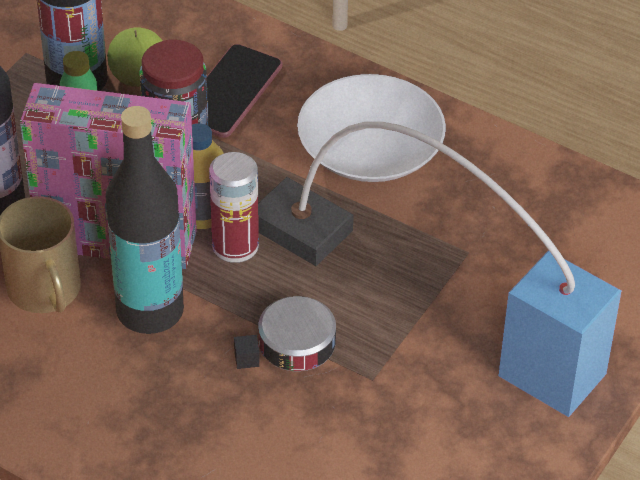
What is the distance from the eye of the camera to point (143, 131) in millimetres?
2135

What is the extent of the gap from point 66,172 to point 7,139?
3.82 inches

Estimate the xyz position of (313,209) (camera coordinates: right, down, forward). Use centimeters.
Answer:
(-0.7, -3.5, 242.0)

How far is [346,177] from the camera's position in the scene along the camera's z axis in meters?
2.46

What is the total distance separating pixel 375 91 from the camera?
2561mm

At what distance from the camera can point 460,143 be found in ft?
8.33

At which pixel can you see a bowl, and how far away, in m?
[371,145], 2.530 m

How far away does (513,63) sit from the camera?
154.79 inches

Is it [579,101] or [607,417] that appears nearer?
[607,417]

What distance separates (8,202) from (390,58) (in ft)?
5.30

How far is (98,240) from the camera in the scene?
2386 millimetres

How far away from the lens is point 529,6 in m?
4.04

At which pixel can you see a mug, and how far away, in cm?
[47,268], 228.5 cm

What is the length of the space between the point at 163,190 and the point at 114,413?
25.3cm

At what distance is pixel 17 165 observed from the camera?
2.41 metres

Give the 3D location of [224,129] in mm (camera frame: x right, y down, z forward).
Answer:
(-115, -133, 2538)

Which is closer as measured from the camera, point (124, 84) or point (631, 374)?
point (631, 374)

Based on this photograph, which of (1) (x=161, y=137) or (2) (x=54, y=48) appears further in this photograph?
(2) (x=54, y=48)

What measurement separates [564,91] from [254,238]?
1.61 m
